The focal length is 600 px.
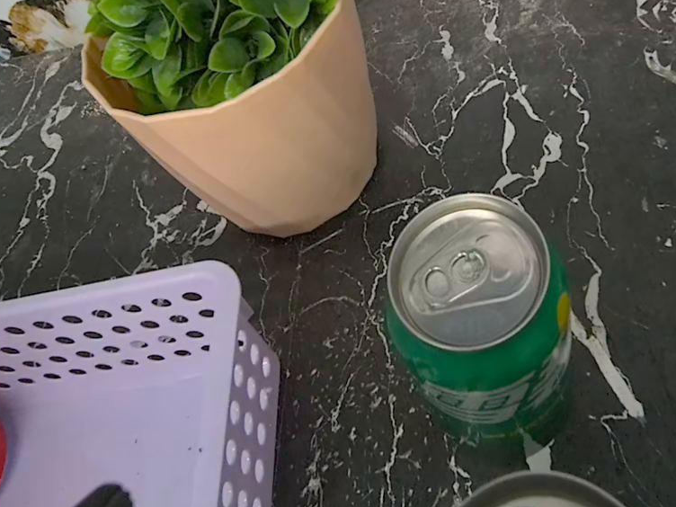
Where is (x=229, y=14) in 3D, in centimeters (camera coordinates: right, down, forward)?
(-4.6, -9.9, 26.7)

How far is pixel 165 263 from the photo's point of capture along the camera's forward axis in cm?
40.3

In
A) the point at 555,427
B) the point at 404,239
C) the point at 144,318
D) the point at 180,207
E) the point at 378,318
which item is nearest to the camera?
the point at 404,239

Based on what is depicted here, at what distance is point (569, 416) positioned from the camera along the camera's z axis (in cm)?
27.5

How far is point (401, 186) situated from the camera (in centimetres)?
36.9

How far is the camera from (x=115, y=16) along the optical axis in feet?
0.936

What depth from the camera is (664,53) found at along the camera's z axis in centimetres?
34.7

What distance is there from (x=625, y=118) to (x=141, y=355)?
0.973 ft

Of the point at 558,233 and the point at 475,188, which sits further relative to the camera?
the point at 475,188

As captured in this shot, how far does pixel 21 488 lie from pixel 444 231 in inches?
10.89

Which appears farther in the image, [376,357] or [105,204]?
[105,204]

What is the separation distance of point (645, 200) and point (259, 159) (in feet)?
0.675

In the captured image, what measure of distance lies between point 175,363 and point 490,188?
0.633 feet

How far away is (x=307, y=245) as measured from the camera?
1.220 feet

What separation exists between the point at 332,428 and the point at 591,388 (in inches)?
4.98

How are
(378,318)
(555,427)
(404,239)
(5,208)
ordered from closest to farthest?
1. (404,239)
2. (555,427)
3. (378,318)
4. (5,208)

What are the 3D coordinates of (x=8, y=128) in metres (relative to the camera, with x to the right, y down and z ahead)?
(-0.260, -0.099, 0.530)

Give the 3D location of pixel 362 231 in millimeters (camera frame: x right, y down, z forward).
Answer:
(17, -13, 363)

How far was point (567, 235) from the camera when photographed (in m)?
0.315

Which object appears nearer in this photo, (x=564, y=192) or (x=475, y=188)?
(x=564, y=192)

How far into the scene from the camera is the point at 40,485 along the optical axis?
1.176 ft

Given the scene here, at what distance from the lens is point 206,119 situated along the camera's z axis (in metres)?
0.269

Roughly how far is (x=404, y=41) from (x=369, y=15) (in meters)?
0.046
